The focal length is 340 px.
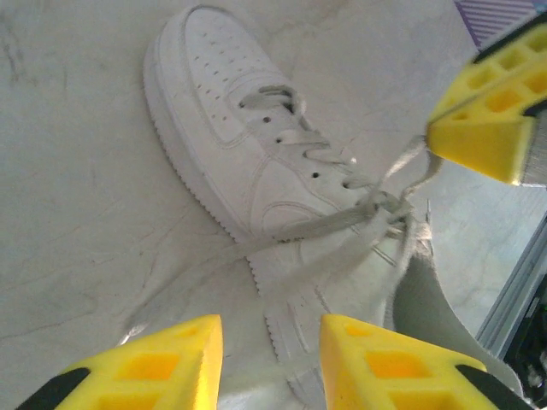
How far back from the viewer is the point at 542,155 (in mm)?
127

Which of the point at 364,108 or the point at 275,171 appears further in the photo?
the point at 364,108

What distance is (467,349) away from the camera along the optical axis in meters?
0.176

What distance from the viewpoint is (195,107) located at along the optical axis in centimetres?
18.2

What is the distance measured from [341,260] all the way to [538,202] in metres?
0.561

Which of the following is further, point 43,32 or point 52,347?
point 43,32

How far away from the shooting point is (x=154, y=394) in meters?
0.058

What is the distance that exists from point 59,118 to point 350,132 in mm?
241

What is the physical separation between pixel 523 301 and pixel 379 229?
0.408 m

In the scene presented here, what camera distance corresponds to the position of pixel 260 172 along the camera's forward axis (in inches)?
6.79

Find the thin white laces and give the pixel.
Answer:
(308, 224)

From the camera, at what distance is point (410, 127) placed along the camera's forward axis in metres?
0.386

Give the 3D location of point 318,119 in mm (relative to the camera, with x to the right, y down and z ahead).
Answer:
(45, -79, 303)

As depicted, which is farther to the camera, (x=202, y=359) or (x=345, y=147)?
(x=345, y=147)

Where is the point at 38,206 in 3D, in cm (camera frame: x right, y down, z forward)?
(-11.9, 0.0, 17.1)

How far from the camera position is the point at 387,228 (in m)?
0.148

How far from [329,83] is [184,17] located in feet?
0.566

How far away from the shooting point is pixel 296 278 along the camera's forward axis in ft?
0.571
